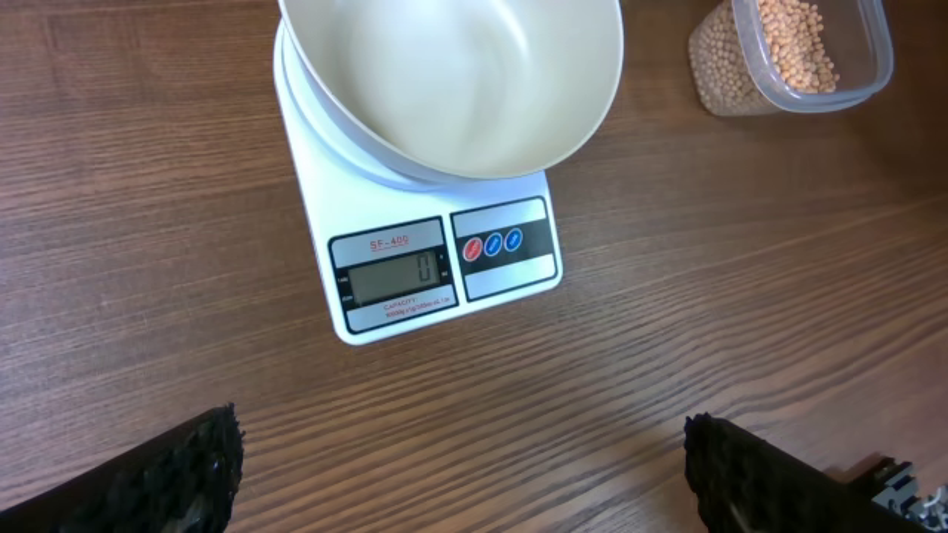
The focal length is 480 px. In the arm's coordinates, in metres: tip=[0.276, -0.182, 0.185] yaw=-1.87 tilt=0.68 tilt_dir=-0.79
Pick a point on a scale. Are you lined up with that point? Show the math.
Scale: pixel (436, 250)
Where the gripper would land, going straight down: (350, 366)
Offset right in the image ≈ 0.044 m
Offset up in the image ≈ 0.069 m
Image right, in the arm's axes = (cos(yaw), sin(yaw)) = (cos(-1.87), sin(-1.87)) = (-0.295, -0.956)
Image up, in the arm's axes = (-sin(yaw), cos(yaw)) = (0.956, -0.295)
Move = offset right × image right + offset up × image up = 0.044 × (-0.295, -0.956) + 0.069 × (0.956, -0.295) = (0.053, -0.062) m
Goal = tip + move = (0.276, -0.182) + (0.053, -0.062) = (0.329, -0.244) m
Distance to move = √(0.053² + (-0.062)²) = 0.082 m
Lined up (within 0.02 m)? 0.082 ≥ 0.02, so no
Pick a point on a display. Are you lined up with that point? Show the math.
Display: pixel (390, 279)
Where the gripper would land, going straight down: (350, 366)
Offset right in the image ≈ 0.018 m
Offset up in the image ≈ 0.051 m
Image right, in the arm's axes = (cos(yaw), sin(yaw)) = (cos(-1.87), sin(-1.87)) = (-0.295, -0.956)
Image up, in the arm's axes = (-sin(yaw), cos(yaw)) = (0.956, -0.295)
Move = offset right × image right + offset up × image up = 0.018 × (-0.295, -0.956) + 0.051 × (0.956, -0.295) = (0.043, -0.032) m
Goal = tip + move = (0.276, -0.182) + (0.043, -0.032) = (0.319, -0.214) m
Distance to move = √(0.043² + (-0.032)²) = 0.054 m
Lined up (within 0.02 m)? 0.054 ≥ 0.02, so no
